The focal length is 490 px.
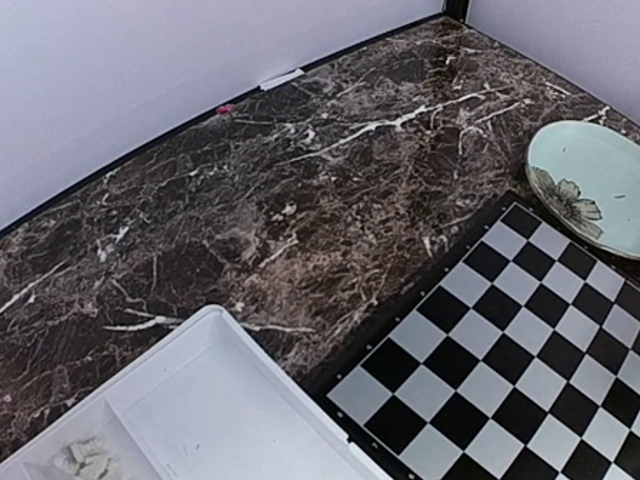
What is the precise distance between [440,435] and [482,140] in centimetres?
33.4

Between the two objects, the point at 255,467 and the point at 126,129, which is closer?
the point at 255,467

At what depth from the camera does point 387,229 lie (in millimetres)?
435

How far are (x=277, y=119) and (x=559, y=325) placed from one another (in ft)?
1.177

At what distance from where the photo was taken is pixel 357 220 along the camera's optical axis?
44.2cm

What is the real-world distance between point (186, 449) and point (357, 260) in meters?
0.206

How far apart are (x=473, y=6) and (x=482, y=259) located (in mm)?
566

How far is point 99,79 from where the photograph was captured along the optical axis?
0.450 meters

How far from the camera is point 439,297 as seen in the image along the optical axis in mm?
371

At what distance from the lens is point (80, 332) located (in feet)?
1.207

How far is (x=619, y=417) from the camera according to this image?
0.990 ft

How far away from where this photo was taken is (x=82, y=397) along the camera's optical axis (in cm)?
33.3

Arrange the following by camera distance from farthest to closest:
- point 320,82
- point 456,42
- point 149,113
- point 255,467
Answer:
1. point 456,42
2. point 320,82
3. point 149,113
4. point 255,467

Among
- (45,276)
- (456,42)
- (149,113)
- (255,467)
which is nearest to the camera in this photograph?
(255,467)

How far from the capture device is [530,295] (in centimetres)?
37.2

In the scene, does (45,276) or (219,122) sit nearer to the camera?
(45,276)

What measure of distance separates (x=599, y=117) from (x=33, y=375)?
2.259 feet

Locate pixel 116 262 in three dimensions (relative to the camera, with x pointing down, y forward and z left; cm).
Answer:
(1.9, 41.2, 18.1)

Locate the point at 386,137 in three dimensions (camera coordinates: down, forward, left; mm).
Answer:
(-109, 514, -71)

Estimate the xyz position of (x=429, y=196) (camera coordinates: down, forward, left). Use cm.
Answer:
(-4.2, 46.2, -10.5)

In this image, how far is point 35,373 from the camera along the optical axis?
34.2 centimetres

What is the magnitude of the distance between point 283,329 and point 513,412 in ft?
0.598
